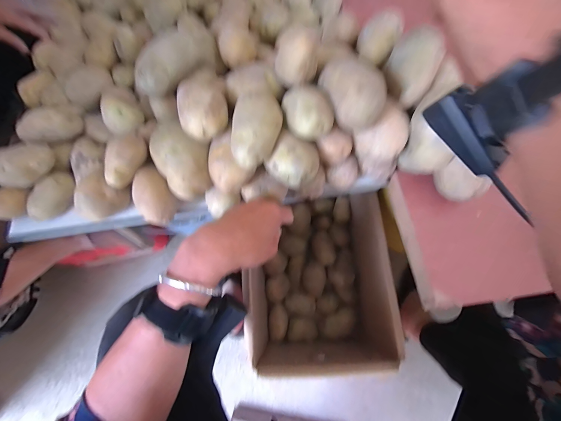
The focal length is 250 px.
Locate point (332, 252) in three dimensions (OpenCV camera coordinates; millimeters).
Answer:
(133, 109, 644)

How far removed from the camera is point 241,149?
27.1 cm

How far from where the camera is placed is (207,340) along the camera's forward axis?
25.7cm

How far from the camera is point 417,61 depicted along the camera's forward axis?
276 mm

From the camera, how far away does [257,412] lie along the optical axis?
630 mm

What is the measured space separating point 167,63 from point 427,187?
1.261 ft

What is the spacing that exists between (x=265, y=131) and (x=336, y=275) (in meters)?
0.465

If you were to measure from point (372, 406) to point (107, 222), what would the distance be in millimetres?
726

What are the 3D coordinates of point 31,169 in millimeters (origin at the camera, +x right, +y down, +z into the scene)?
(-341, -57, 341)

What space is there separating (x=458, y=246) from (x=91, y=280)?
894 millimetres

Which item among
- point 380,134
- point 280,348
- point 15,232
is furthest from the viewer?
point 280,348

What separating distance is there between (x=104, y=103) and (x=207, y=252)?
272mm

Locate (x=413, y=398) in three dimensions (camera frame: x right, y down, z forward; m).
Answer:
(0.337, 0.475, 0.629)

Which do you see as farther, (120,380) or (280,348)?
(280,348)

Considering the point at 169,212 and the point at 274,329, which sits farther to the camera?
the point at 274,329

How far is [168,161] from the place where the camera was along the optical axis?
1.019 ft

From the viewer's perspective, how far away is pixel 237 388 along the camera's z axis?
2.135ft

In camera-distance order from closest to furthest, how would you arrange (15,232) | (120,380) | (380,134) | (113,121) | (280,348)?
(120,380)
(380,134)
(113,121)
(15,232)
(280,348)

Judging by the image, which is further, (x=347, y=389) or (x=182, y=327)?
(x=347, y=389)

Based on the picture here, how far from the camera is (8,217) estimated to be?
373 millimetres

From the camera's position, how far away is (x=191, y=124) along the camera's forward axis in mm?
283

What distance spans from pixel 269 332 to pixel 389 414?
0.352m

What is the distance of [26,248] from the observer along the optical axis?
0.436 m
